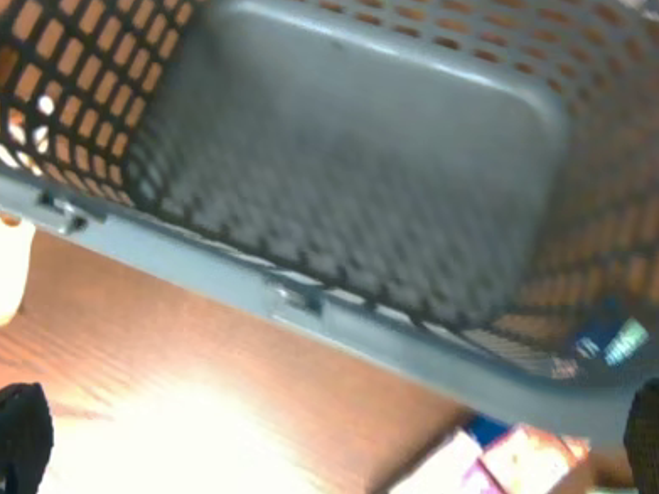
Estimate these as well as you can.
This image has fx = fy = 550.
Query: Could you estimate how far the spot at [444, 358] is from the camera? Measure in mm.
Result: 203
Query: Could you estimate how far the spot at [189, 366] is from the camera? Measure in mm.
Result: 489
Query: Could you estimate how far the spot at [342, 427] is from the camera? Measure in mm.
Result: 469
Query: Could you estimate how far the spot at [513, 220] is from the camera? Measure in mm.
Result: 455
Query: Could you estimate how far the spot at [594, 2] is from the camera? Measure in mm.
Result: 357
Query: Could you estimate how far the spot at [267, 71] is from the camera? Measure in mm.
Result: 500
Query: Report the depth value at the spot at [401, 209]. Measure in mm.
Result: 468
